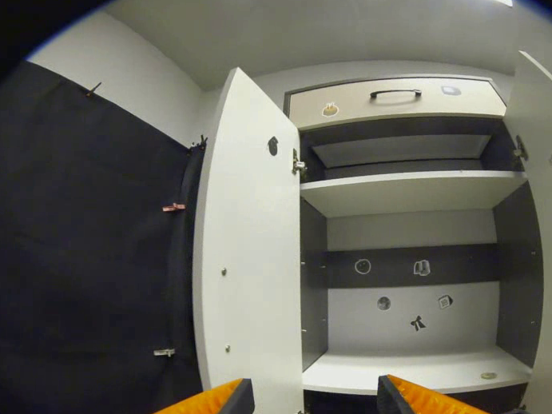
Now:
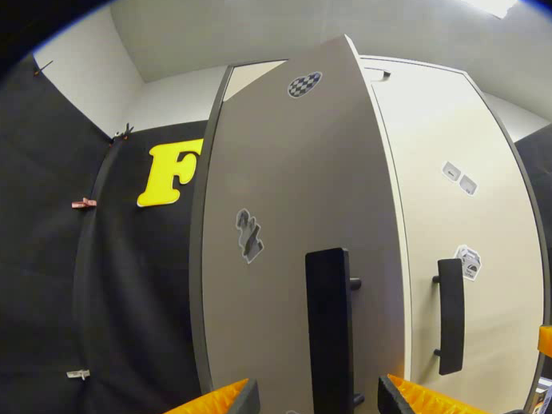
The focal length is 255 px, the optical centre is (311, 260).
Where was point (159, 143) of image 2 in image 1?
hidden
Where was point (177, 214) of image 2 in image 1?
hidden
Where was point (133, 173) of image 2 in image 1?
hidden
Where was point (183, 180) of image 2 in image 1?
hidden
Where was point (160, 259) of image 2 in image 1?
hidden
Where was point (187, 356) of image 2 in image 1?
hidden
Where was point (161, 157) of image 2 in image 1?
hidden
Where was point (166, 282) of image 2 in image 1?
hidden
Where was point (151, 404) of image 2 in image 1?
hidden
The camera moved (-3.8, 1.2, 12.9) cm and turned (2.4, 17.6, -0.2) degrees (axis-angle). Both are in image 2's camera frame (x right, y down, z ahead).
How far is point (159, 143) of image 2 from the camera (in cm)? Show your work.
Match in image 1: hidden, so can't triangulate
Estimated depth: about 86.7 cm
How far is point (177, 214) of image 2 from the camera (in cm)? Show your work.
Match in image 1: hidden, so can't triangulate
Estimated depth: about 83.1 cm
